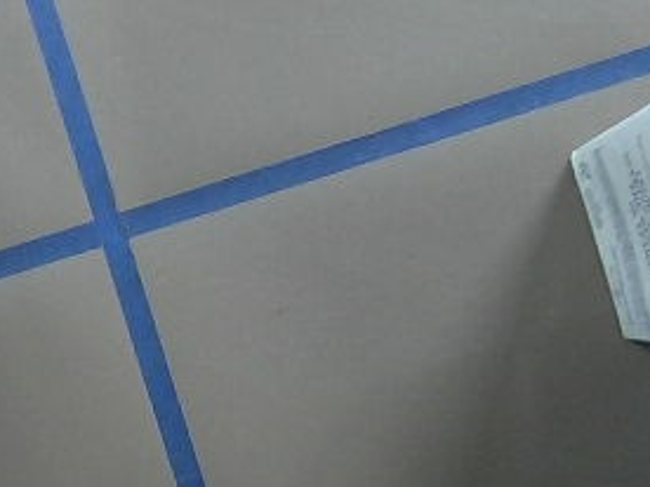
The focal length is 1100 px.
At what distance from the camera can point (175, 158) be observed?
0.394 m

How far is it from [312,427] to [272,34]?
142 mm

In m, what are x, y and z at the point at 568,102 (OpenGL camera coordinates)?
(0.087, 0.051, -0.399)

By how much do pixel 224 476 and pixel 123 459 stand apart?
37mm

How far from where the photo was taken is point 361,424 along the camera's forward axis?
1.283 feet

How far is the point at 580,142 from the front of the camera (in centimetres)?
39.8

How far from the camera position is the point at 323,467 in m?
0.390

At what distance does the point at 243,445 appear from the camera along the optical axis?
0.389 metres

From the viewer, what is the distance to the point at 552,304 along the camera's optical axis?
1.296ft

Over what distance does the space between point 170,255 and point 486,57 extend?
0.438ft

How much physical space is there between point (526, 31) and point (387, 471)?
0.544 feet

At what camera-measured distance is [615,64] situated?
1.311 feet

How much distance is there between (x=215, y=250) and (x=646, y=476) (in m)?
0.174

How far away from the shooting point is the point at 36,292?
0.390 m

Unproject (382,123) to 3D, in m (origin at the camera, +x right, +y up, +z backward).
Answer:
(0.021, 0.043, -0.396)

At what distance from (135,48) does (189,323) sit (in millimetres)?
101

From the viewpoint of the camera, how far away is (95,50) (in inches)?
15.52

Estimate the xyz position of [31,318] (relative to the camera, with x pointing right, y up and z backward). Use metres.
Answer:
(-0.105, -0.027, -0.389)
